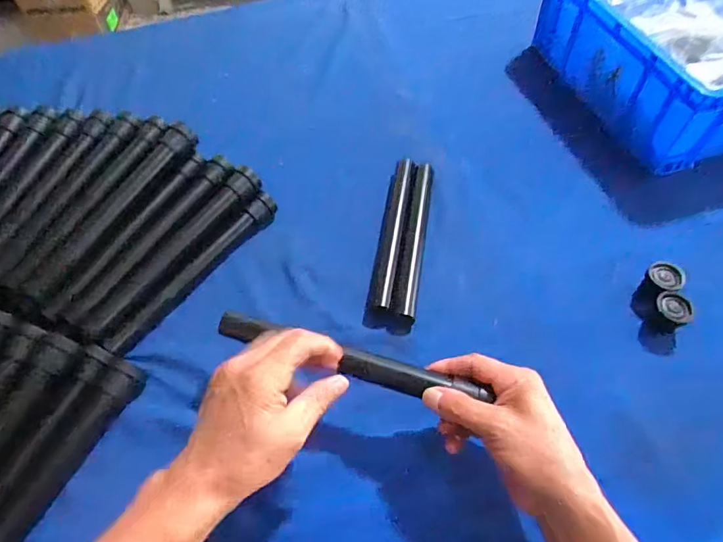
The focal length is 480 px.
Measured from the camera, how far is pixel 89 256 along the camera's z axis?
503 mm

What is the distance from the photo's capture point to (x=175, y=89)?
0.743m

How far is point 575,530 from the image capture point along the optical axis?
32.1 cm

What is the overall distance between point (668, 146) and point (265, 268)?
49.4 centimetres

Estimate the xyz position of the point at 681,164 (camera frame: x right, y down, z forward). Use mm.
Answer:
(383, -128, 582)

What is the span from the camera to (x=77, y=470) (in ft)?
1.434

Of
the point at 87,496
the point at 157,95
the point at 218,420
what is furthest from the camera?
the point at 157,95

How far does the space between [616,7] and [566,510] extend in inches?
24.20

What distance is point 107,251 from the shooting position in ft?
1.673

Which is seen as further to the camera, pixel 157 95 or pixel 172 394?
pixel 157 95

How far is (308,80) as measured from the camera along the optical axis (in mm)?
753

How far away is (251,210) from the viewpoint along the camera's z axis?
0.571 m

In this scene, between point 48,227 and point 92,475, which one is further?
point 48,227

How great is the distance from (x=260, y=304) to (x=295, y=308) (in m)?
0.039

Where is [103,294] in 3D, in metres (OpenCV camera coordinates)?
(-0.267, 0.024, 0.493)

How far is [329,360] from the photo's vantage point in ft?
1.187

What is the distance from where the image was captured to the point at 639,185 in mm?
614

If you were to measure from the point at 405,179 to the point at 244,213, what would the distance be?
20.0cm

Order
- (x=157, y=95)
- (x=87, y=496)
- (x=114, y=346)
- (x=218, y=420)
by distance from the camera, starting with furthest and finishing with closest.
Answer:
(x=157, y=95) > (x=114, y=346) > (x=87, y=496) > (x=218, y=420)

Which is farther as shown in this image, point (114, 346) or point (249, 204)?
point (249, 204)

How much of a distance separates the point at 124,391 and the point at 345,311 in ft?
0.763

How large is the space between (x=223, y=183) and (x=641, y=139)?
515 mm

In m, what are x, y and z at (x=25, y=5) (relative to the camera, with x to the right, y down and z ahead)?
(-1.199, -0.945, 1.692)
